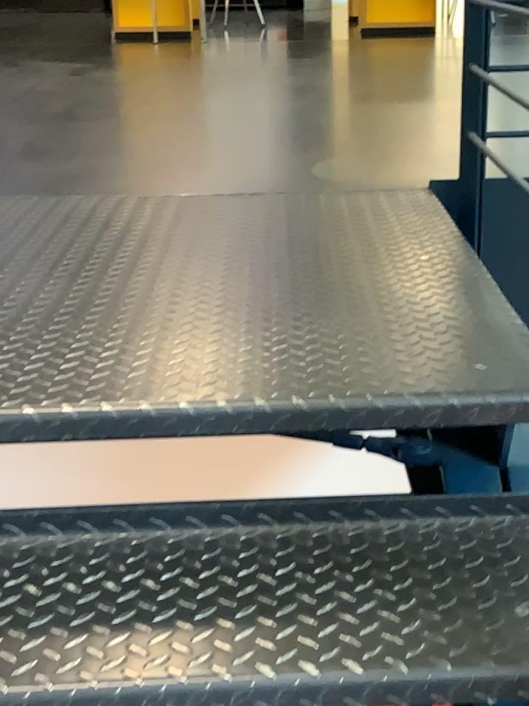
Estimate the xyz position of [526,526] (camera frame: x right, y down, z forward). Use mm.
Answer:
(317, 211, 1415)

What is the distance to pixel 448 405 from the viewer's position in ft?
4.61

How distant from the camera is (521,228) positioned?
2.69 metres

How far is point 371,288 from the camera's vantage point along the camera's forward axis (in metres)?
1.87

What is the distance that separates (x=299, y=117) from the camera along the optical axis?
3.68m

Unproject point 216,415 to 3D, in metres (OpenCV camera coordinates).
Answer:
(-0.06, 0.07, 1.37)

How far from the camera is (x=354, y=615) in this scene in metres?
1.27

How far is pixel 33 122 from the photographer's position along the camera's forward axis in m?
3.66

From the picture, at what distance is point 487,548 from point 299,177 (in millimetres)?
1547

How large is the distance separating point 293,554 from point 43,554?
296 millimetres

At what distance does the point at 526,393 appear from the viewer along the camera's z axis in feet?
4.69

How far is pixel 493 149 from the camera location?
3.02 meters

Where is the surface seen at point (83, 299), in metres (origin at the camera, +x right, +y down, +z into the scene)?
(-0.28, -0.08, 1.84)

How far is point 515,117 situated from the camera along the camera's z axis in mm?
3150
